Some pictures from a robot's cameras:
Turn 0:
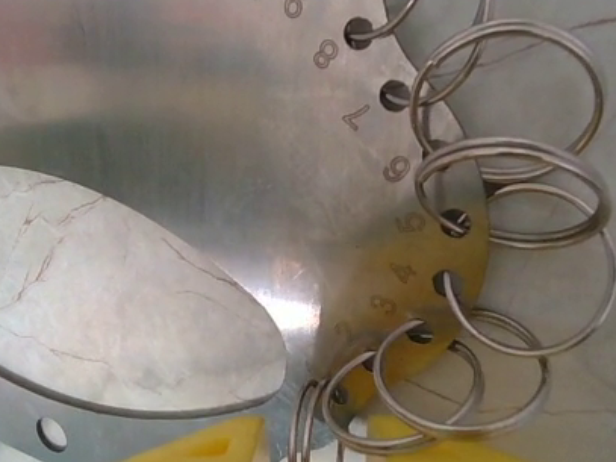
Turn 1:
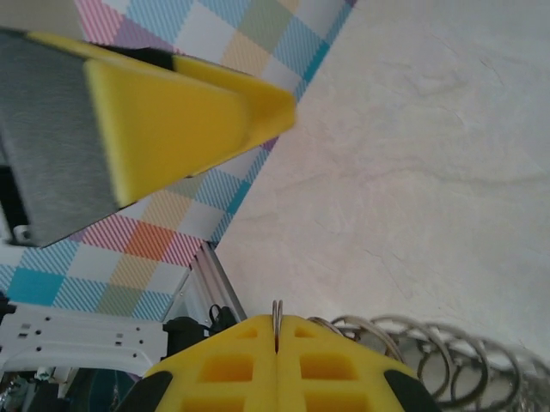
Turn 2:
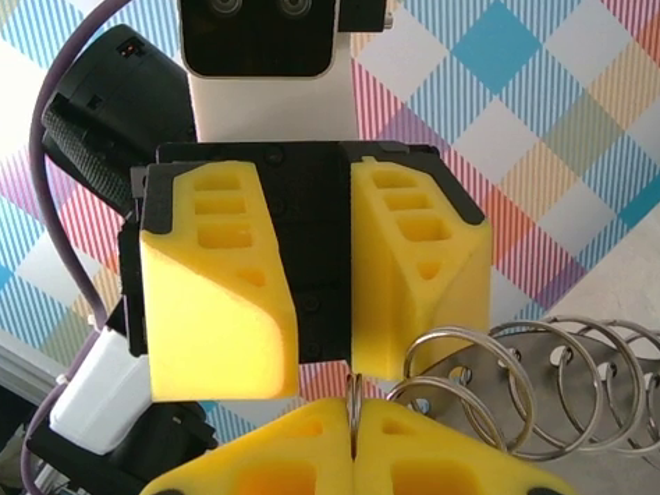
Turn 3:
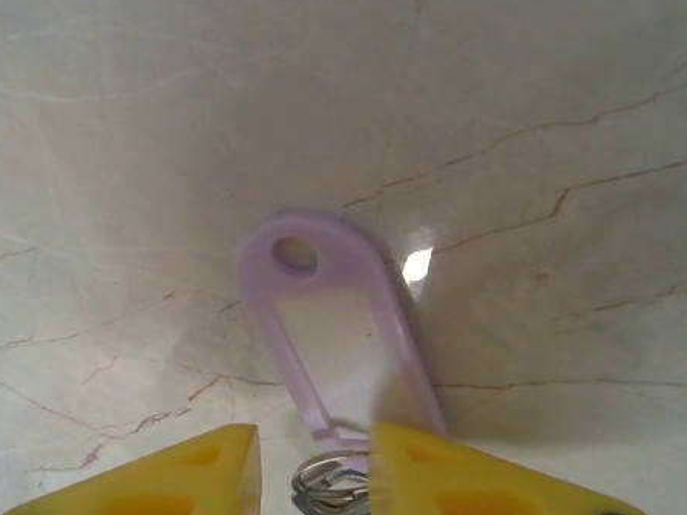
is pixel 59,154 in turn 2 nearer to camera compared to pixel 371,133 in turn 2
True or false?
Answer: True.
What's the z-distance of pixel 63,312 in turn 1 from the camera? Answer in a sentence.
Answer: Seen from the camera, pixel 63,312 in turn 1 lies at a depth of 41.1 centimetres.
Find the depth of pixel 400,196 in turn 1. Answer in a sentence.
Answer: By my estimate, pixel 400,196 in turn 1 is 42.5 centimetres from the camera.
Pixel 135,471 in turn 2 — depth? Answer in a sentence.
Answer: The range from the camera to pixel 135,471 in turn 2 is 44.9 centimetres.
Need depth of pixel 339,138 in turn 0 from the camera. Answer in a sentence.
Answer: Pixel 339,138 in turn 0 has a depth from the camera of 8.7 centimetres.
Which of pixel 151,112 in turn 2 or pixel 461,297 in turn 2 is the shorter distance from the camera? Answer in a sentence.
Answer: Of pixel 461,297 in turn 2 and pixel 151,112 in turn 2, the one nearer the lens is pixel 461,297 in turn 2.
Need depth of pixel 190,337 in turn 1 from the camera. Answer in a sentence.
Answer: Measured from the camera, pixel 190,337 in turn 1 is 49.5 centimetres away.
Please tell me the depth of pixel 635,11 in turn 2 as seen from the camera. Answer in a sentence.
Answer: The distance from the camera to pixel 635,11 in turn 2 is 68.4 centimetres.
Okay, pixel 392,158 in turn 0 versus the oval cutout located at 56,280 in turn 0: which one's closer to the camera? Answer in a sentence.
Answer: Looking at pixel 392,158 in turn 0 and the oval cutout located at 56,280 in turn 0, what sits nearer the lens is pixel 392,158 in turn 0.
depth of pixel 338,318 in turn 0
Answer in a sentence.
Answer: Pixel 338,318 in turn 0 lies at roughly 9.5 centimetres from the camera.
